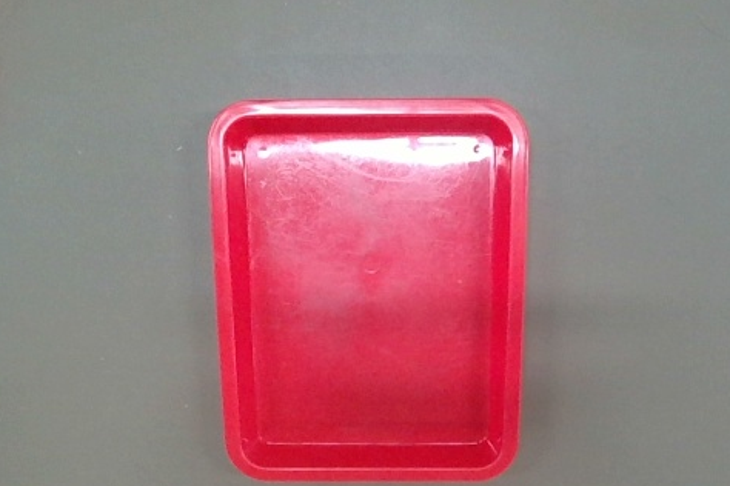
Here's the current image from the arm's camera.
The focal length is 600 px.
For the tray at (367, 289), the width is 26.5 cm.
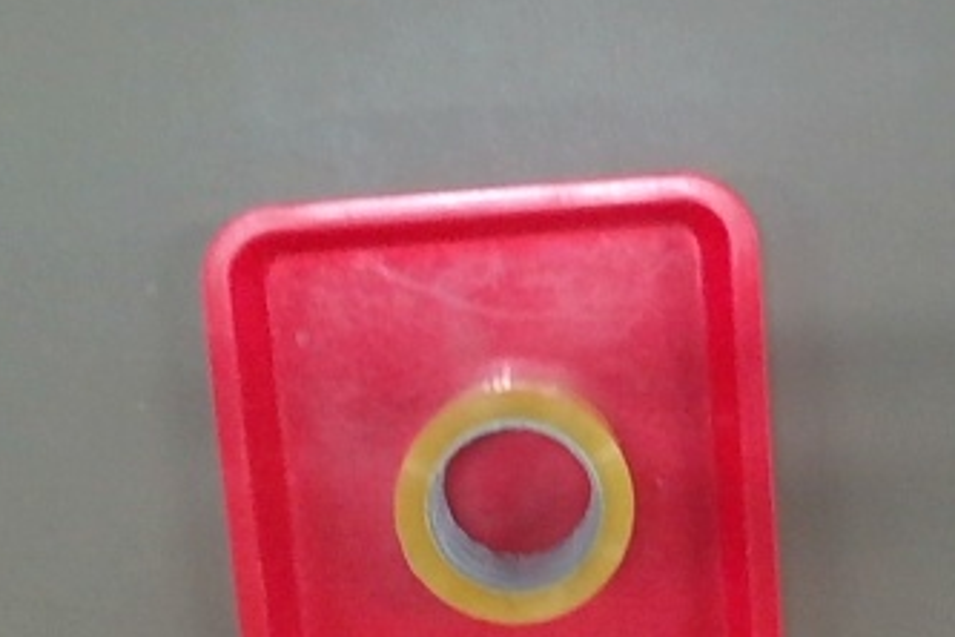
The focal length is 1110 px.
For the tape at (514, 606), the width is 11.0 cm.
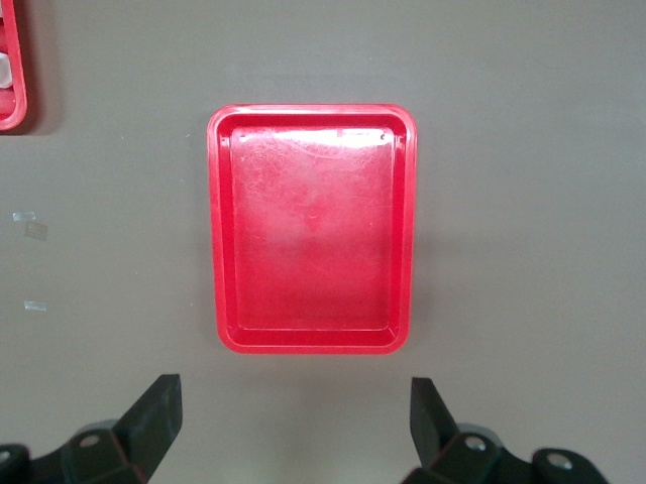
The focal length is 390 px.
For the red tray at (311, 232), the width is 26.5 cm.
